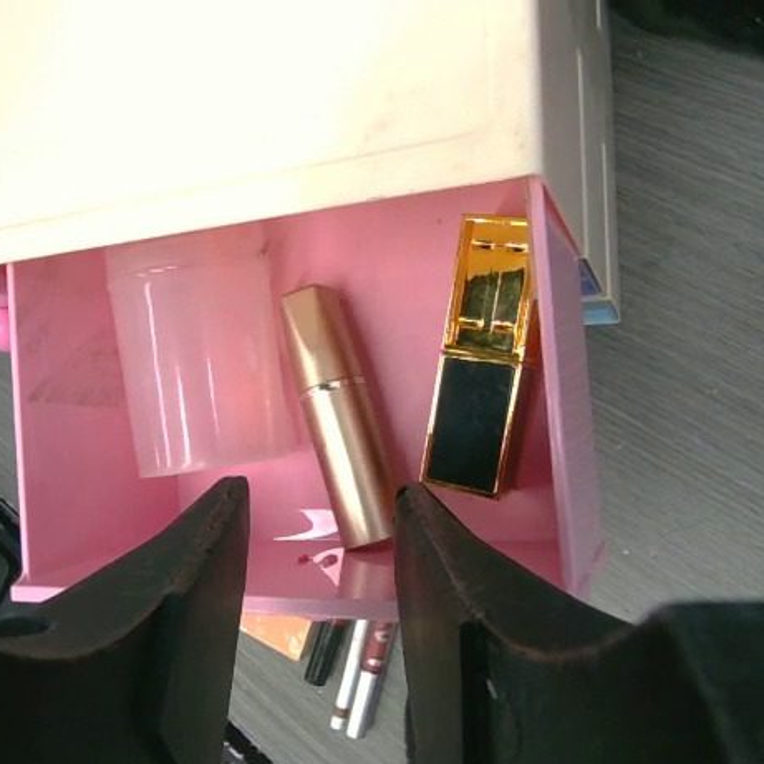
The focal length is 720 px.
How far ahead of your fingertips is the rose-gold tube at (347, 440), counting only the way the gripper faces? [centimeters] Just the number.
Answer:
4.4
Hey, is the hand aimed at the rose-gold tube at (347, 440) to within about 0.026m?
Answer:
No
